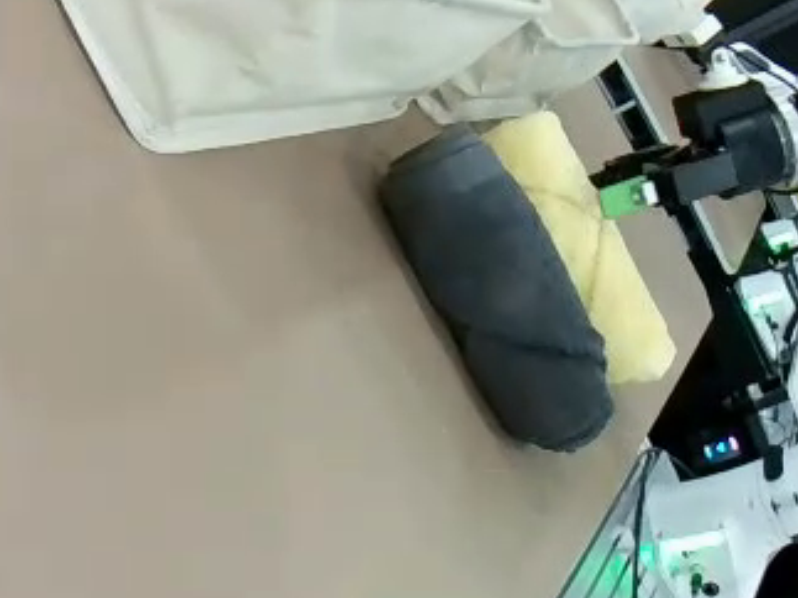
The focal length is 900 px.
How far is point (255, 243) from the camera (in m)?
0.436
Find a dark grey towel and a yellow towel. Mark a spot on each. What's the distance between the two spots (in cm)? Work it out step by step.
Dark grey towel: at (470, 233), depth ~ 51.3 cm
Yellow towel: at (532, 144), depth ~ 65.1 cm
Gap across the image ~ 11.3 cm
Depth gap = 65.1 - 51.3 = 13.8 cm
Distance = sqrt(gap across the image**2 + depth gap**2) = sqrt(11.3**2 + 13.8**2) = 17.8 cm
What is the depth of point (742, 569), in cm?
102.4
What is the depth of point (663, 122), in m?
2.088
